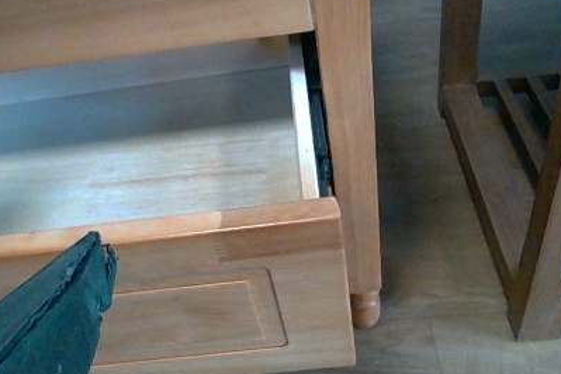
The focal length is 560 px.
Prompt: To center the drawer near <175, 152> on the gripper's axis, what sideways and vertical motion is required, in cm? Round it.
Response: left 10 cm, then down 19 cm

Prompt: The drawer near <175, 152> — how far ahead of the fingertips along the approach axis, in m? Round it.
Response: 0.32 m

